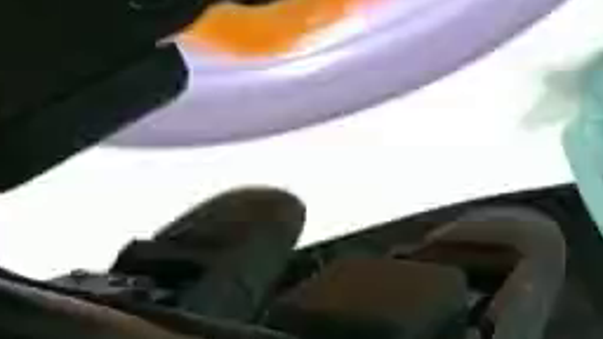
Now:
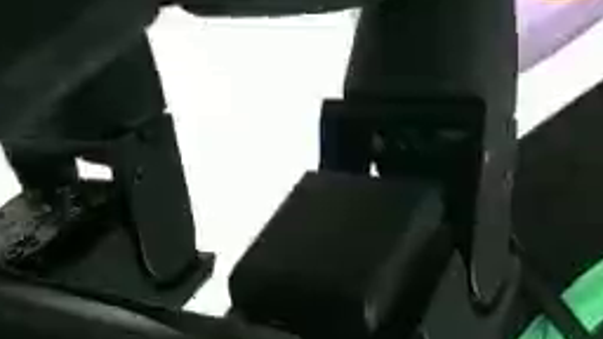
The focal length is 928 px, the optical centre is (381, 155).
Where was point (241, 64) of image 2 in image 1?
out of view
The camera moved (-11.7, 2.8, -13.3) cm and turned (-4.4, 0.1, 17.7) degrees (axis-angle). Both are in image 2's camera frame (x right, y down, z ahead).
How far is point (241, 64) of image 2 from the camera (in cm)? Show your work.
Match in image 1: out of view, so can't triangulate
Estimated depth ~ 30.8 cm
